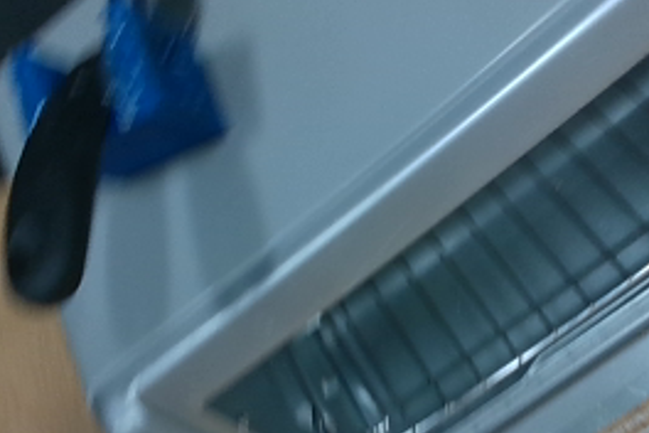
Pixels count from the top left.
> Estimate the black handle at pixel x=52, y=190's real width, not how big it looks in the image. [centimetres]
roughly 2.0cm
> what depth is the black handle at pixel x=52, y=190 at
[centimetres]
roughly 19.2cm
